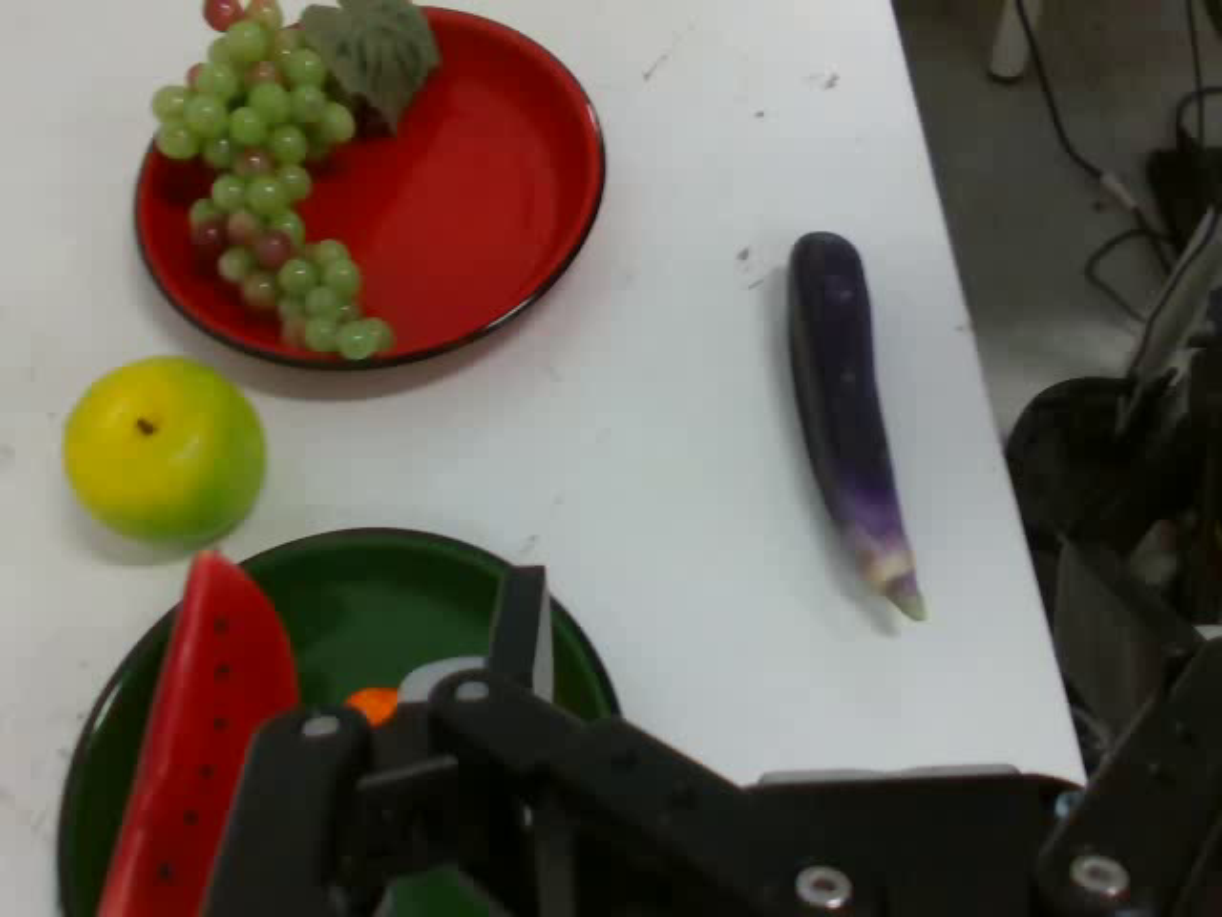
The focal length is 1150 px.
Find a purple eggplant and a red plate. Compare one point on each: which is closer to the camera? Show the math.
Purple eggplant: pixel (848, 411), depth ≈ 50.9 cm
Red plate: pixel (478, 209), depth ≈ 61.2 cm
Depths: 50.9 < 61.2
Closer to the camera: purple eggplant
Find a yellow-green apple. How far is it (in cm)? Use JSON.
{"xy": [167, 453], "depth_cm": 48.4}
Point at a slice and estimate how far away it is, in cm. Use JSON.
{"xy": [193, 746], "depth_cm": 42.4}
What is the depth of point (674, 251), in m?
0.60
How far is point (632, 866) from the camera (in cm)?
10.7
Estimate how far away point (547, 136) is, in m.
0.62
